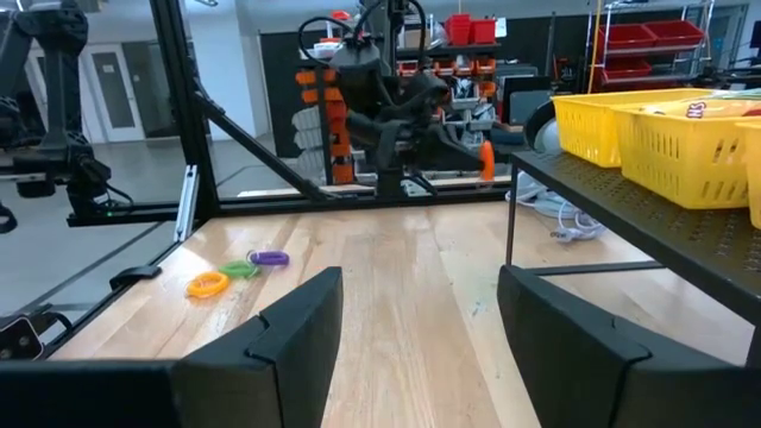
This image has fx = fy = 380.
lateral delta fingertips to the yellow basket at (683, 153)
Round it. right: 17 cm
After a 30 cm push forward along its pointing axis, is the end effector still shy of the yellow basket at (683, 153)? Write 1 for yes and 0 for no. 0
